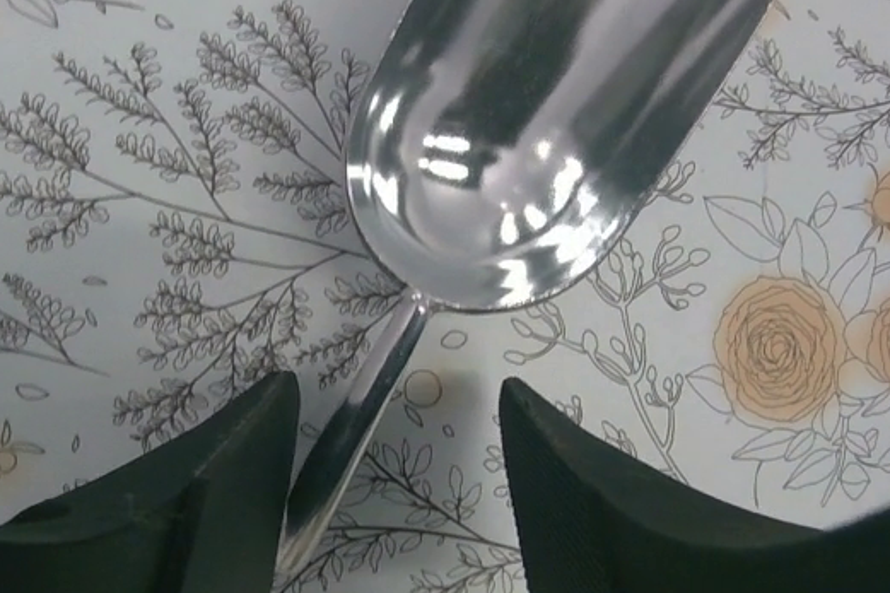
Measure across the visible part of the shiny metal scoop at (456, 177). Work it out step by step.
Real size ≈ 5.6 cm
Endpoints: (354, 119), (598, 259)
Size in pixels = sqrt((598 - 354)^2 + (259 - 119)^2) = 281 px
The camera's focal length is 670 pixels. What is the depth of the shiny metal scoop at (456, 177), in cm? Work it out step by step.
Distance = focal length * real size / size in pixels = 670 * 5.6 / 281 = 13.4 cm
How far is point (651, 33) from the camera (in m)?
0.12
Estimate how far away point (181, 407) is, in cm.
14.9
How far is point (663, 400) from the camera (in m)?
0.17
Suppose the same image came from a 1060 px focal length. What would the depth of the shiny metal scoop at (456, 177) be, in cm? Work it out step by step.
Distance = focal length * real size / size in pixels = 1060 * 5.6 / 281 = 21.1 cm
